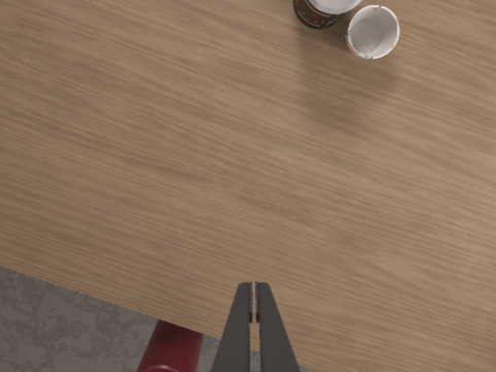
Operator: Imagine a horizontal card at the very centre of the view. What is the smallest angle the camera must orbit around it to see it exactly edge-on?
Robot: About 78°
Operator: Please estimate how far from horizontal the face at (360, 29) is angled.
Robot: About 1°
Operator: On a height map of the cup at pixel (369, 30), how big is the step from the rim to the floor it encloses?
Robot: About 4 cm
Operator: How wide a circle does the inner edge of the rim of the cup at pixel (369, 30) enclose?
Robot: About 5 cm
